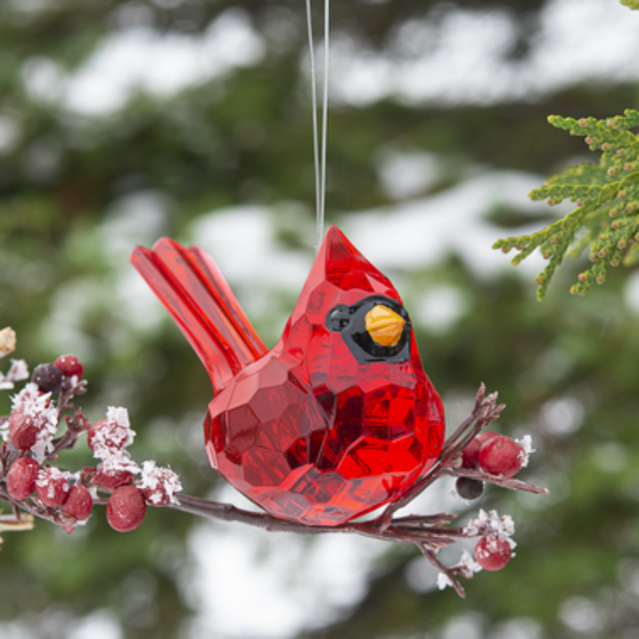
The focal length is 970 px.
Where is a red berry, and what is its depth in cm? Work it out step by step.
Pixel: (125, 508)
Opposite edges: (119, 531), (132, 485)
Size in the image = √((132 − 119)² + (531 − 485)²) = 48 px
Real size ≈ 1.2 cm
Distance = focal length × real size / size in the image = 970 × 1.2 / 48 = 24.2 cm
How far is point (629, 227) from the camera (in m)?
0.244
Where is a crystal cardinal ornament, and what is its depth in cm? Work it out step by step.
Pixel: (307, 384)
Opposite edges: (169, 239), (407, 489)
Size in the image = √((407 − 169)² + (489 − 239)²) = 345 px
Real size ≈ 9.1 cm
Distance = focal length × real size / size in the image = 970 × 9.1 / 345 = 25.6 cm
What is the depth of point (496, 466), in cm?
24.8
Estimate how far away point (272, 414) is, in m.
0.251
